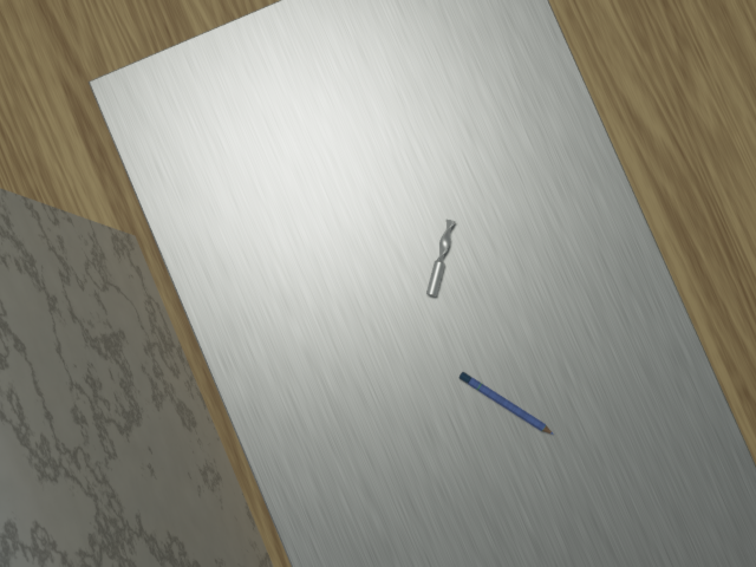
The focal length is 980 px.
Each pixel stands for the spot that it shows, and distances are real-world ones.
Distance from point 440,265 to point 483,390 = 14.5 cm
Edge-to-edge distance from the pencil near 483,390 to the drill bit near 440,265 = 8.7 cm
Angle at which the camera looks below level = 86°
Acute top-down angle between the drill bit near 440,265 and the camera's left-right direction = 75°
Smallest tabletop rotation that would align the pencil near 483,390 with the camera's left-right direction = 33°
